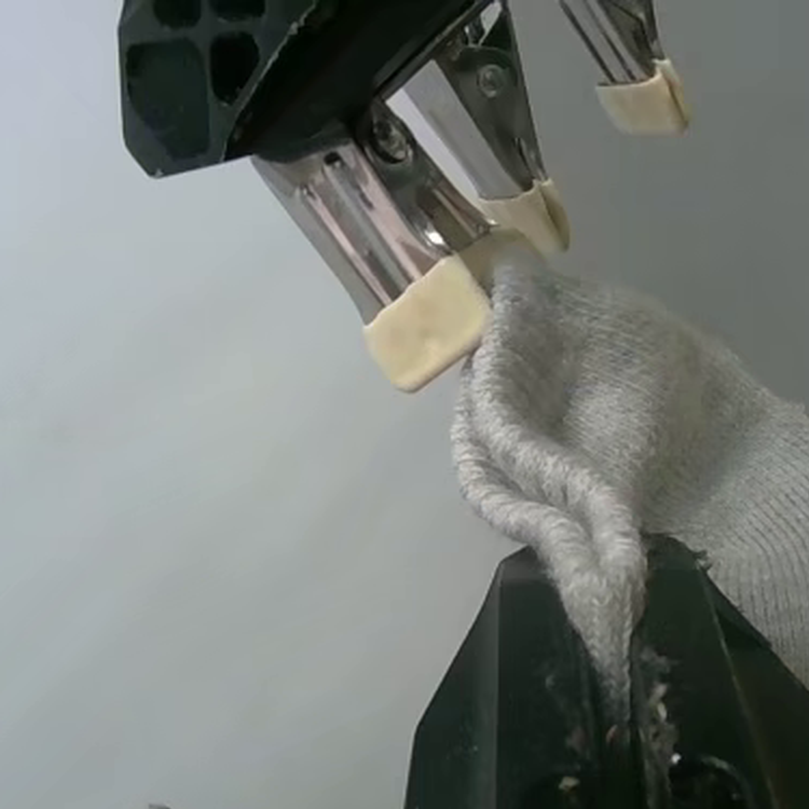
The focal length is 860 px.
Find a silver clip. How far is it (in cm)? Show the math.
Position in the image: (372, 203)
Edge pixels: (334, 143), (426, 271)
Size in pixels = √((426 - 334)² + (271 - 143)²) = 158 px
Physical size ≈ 1.9 cm
Distance = focal length × physical size / size in pixels = 860 × 1.9 / 158 = 10.3 cm
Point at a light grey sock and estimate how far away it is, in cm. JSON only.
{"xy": [607, 426], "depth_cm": 10.6}
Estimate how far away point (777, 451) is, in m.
0.12
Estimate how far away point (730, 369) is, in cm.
12.2
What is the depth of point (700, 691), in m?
0.07
